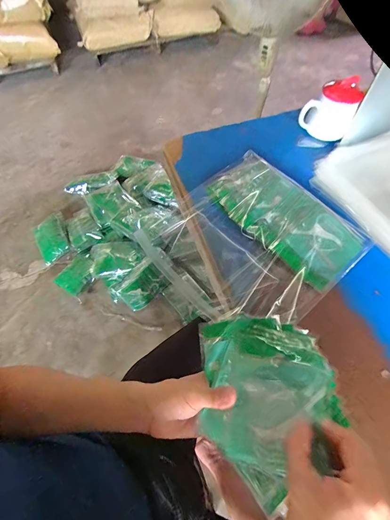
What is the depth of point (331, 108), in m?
0.550
